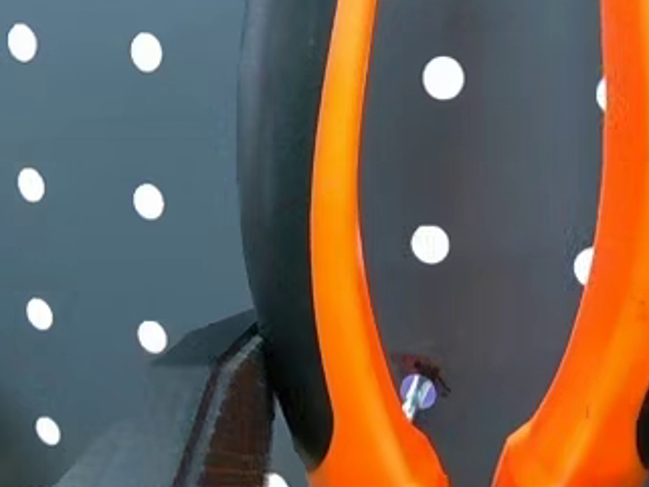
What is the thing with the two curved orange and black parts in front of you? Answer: The handles of a hand tool, likely pliers
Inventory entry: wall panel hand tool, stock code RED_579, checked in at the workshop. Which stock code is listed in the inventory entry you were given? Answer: The stock code listed is RED_579.
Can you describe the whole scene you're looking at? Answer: A tool with orange and black handles fills much of the view, in front of a dark grey panel dotted with bright round holes. A small metal peg or screw shows between the handles, and a dark, angular object sits at the lower left.
What is the distance between the camera and the orange-and-black-handled pliers seen at column 619, row 239? Answer: Approx. 7.7 centimetres.
Could you estimate how far the spot at column 385, row 445 is from the camera? Answer: Approx. 8.3 centimetres.
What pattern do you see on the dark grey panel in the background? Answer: Rows of round white holes
